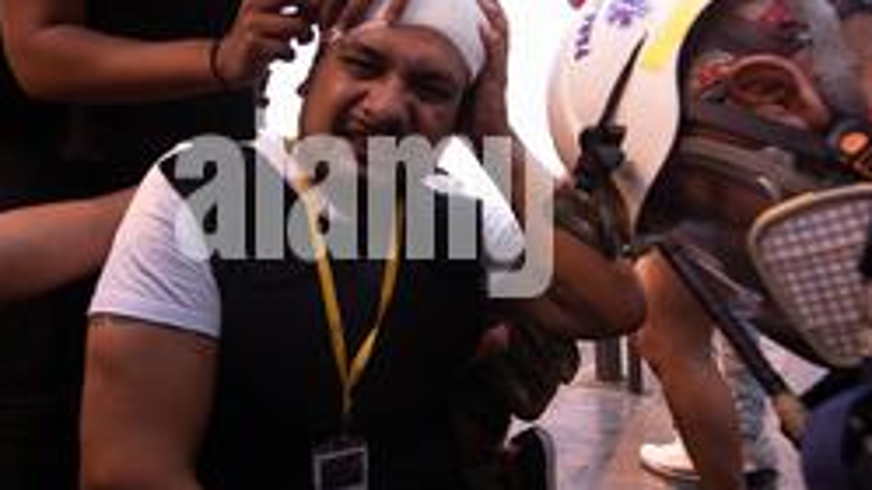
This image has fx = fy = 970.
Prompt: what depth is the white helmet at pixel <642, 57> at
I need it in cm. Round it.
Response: 101 centimeters.

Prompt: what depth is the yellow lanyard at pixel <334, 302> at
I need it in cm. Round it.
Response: 95 centimeters.

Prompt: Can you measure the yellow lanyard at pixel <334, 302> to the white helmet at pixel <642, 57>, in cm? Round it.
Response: 41 centimeters.

